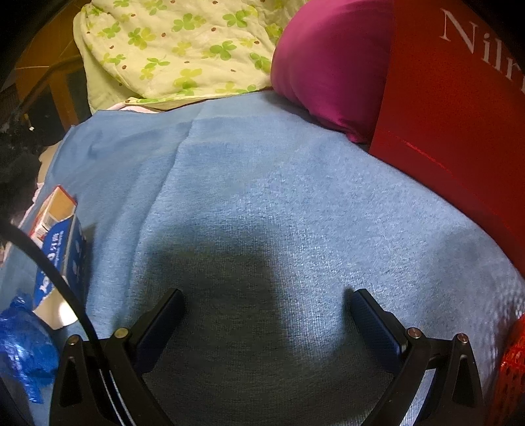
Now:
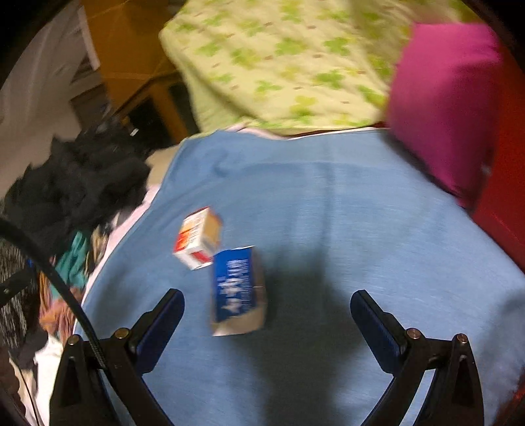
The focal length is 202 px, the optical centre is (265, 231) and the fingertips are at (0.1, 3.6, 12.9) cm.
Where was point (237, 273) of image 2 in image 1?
[55, 245]
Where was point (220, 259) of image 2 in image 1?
[50, 236]
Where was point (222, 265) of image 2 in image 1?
[48, 240]
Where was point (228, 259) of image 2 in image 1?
[54, 231]
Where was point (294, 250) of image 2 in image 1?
[124, 212]
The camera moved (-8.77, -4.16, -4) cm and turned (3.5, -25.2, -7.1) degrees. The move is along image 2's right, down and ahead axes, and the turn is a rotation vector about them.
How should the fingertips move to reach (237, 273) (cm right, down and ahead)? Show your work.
In image 1: (55, 245)
Lens distortion: too large to triangulate
Estimated depth ≈ 20.1 cm
Right of the camera = (x - centre x) * depth / focal length = (237 - 265) * 20.1 / 202 = -2.8 cm
Down from the camera = (y - centre y) * depth / focal length = (273 - 231) * 20.1 / 202 = 4.2 cm
Offset = (right, down, depth) - fingertips = (-2.8, 4.2, 20.1) - (0.1, 3.6, 12.9) = (-2.9, 0.6, 7.2) cm
If I closed now, would that point be between the fingertips? no
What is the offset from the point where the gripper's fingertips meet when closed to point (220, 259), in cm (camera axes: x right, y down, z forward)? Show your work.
In image 1: (50, 236)
Lens distortion: too large to triangulate
Estimated depth ≈ 22.2 cm
Right of the camera ≈ -5.1 cm
Down from the camera ≈ 3.2 cm
Offset = (right, down, depth) - fingertips = (-5.1, 3.2, 22.2) - (0.1, 3.6, 12.9) = (-5.2, -0.4, 9.3) cm
If I closed now, would that point be between the fingertips? no
